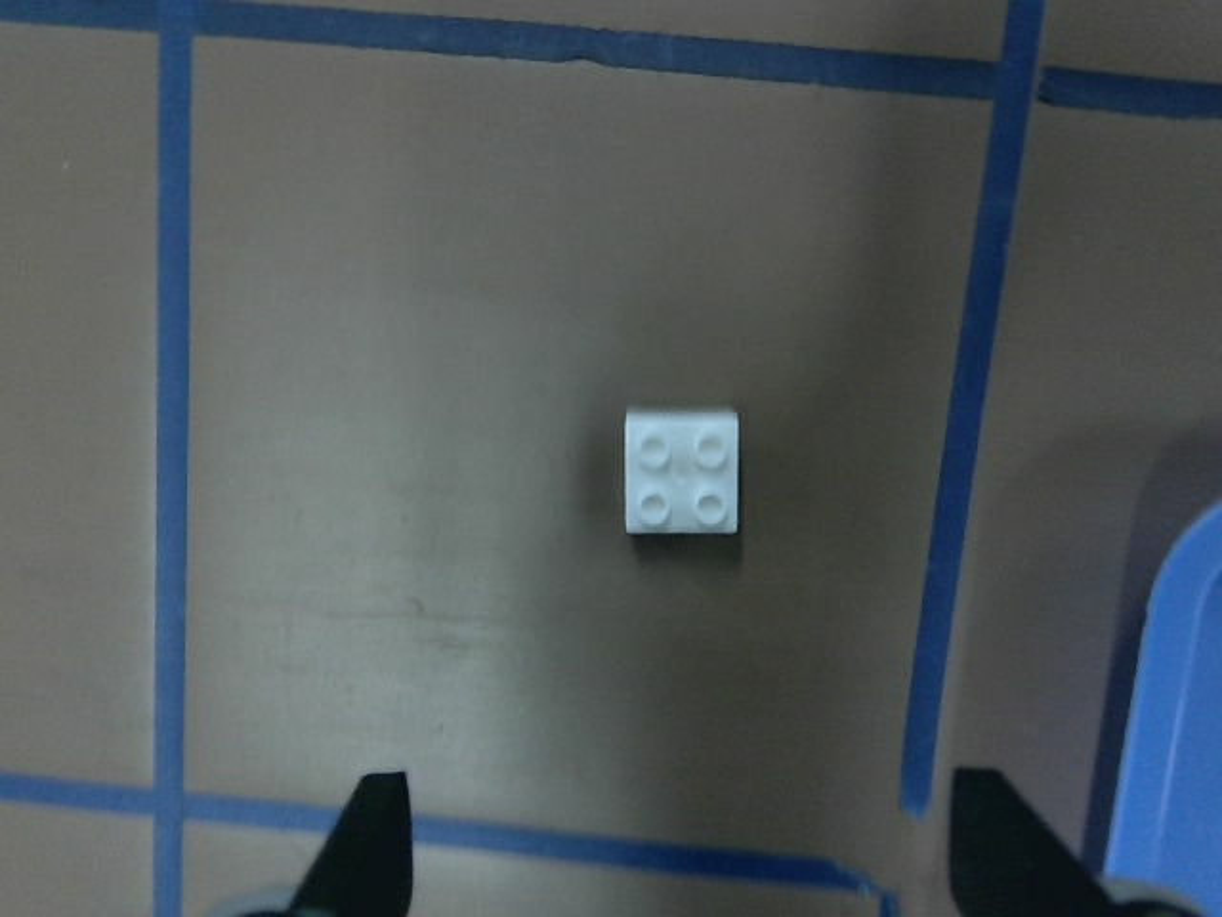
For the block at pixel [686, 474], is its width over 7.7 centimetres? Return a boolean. False
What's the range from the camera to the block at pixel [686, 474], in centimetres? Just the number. 26
